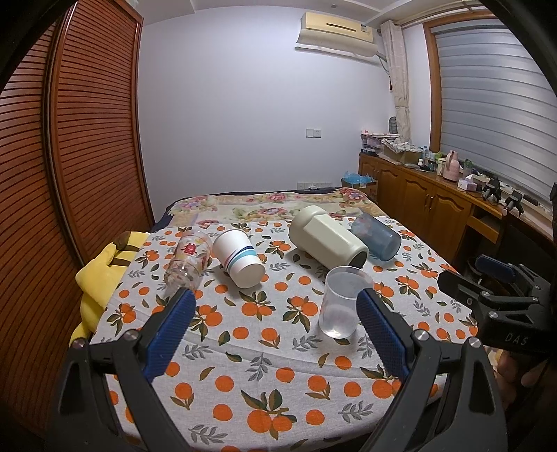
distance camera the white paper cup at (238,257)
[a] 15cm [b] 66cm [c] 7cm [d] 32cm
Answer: d
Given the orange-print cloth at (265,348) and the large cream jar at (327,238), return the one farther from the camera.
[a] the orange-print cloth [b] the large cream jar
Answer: b
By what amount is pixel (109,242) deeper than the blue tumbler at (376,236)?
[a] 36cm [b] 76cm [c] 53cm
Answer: a
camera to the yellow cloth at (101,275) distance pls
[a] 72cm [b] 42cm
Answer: b
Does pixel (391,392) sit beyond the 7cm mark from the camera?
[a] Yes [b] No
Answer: a
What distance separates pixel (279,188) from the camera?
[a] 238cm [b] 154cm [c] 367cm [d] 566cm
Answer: a
